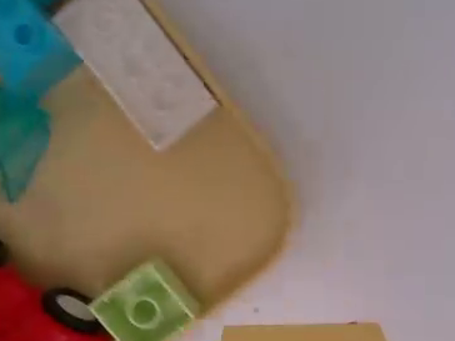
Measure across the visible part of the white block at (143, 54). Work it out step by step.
Physical size ≈ 3.1 cm
Opposite edges: (105, 84), (167, 37)
Apparent size = sqrt((167 - 105)^2 + (84 - 37)^2) = 78 px
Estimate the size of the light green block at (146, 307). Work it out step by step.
Physical size ≈ 3.5 cm
Opposite edges: (112, 335), (180, 281)
Apparent size = sqrt((180 - 112)^2 + (335 - 281)^2) = 87 px
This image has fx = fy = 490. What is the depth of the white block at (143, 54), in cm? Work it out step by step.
Depth = focal length * physical size / apparent size = 490 * 3.1 / 78 = 19.5 cm
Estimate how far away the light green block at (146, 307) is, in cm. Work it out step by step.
Depth = focal length * physical size / apparent size = 490 * 3.5 / 87 = 19.7 cm
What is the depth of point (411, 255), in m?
0.232
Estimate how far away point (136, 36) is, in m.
0.195
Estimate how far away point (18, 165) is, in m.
0.199
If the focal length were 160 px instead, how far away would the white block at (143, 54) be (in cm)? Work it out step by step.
Depth = focal length * physical size / apparent size = 160 * 3.1 / 78 = 6.4 cm
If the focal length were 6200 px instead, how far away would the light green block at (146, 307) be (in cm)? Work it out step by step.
Depth = focal length * physical size / apparent size = 6200 * 3.5 / 87 = 249.4 cm
